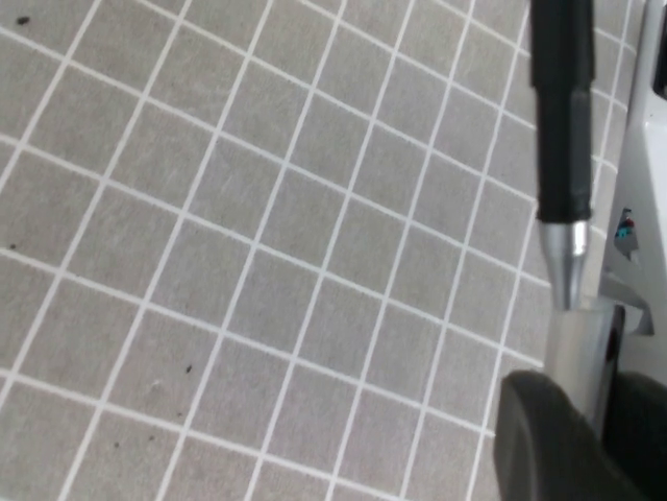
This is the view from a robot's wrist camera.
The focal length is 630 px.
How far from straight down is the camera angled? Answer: 25 deg.
